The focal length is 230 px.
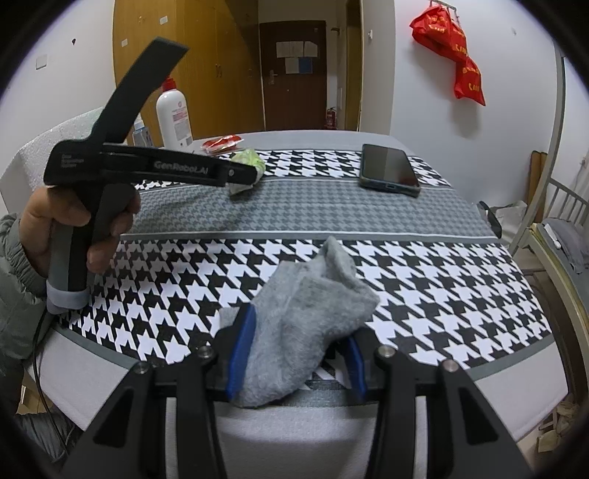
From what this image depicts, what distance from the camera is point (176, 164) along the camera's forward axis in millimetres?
118

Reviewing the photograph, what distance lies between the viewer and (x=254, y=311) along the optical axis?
0.109 m

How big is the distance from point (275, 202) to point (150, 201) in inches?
7.12

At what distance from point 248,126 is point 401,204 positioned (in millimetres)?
2910

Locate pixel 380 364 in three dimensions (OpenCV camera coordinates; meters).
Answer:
(0.030, 0.040, 0.069)

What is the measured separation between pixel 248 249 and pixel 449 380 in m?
0.159

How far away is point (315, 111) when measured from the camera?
10.606ft

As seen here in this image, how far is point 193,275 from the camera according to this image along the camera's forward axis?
0.158 m

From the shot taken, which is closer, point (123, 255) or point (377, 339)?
point (377, 339)

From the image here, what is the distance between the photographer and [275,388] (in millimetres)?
81

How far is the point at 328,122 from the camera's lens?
10.539 feet

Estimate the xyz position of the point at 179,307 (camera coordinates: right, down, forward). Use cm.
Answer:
(-7.8, 3.8, 13.6)

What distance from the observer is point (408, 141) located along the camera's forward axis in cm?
109.9

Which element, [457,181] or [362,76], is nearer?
[457,181]

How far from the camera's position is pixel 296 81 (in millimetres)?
2895

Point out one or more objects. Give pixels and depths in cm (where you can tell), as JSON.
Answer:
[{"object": "grey sock", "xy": [306, 324], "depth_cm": 7.9}, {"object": "padded sleeve", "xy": [15, 280]}]

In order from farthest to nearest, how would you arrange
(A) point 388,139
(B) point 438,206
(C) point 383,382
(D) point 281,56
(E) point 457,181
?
(D) point 281,56 > (E) point 457,181 > (A) point 388,139 > (B) point 438,206 > (C) point 383,382

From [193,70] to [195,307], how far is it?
5.744 feet
